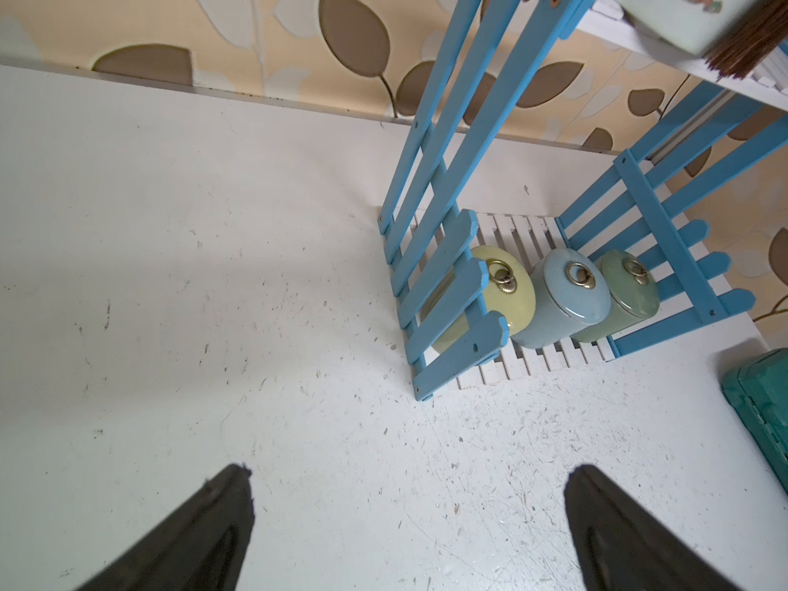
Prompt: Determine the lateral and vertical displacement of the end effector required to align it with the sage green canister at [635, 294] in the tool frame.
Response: Right: 23.4 centimeters and down: 6.9 centimeters.

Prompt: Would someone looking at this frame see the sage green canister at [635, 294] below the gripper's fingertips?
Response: No.

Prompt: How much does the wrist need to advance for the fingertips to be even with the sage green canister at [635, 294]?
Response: 24.7 centimeters.

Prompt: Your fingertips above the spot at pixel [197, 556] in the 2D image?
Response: Yes.

